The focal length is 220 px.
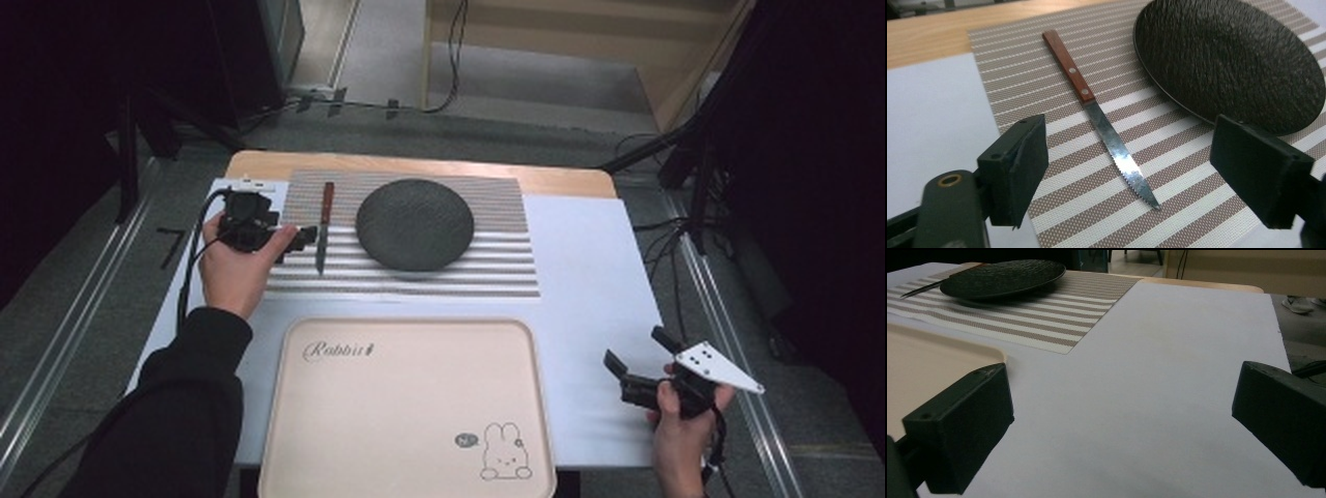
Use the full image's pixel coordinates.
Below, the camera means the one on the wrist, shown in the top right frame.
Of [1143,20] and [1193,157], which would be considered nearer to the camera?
[1193,157]

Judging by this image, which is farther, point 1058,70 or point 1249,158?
point 1058,70

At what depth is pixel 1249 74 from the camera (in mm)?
247

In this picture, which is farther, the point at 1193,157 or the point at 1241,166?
the point at 1193,157

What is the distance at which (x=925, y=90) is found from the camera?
0.197 meters

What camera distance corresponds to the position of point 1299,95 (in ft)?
0.746

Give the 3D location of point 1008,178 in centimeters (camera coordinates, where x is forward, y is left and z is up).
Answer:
(6.7, 2.9, -1.6)

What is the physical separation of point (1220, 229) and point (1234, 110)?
0.108 metres

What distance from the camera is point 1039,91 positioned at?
0.692 ft

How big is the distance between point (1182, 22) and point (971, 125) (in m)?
0.254

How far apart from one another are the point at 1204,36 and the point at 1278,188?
0.242m

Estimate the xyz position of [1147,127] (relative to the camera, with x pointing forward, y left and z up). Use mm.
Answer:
(205, -38, -4)

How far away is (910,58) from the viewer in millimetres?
228

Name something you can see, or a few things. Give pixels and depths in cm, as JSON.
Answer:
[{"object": "plate", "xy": [1229, 61], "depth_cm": 25.3}]

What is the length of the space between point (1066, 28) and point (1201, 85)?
16.3 centimetres

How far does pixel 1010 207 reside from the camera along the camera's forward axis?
68 mm

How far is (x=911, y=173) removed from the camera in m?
0.162

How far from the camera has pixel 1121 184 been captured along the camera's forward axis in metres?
0.177
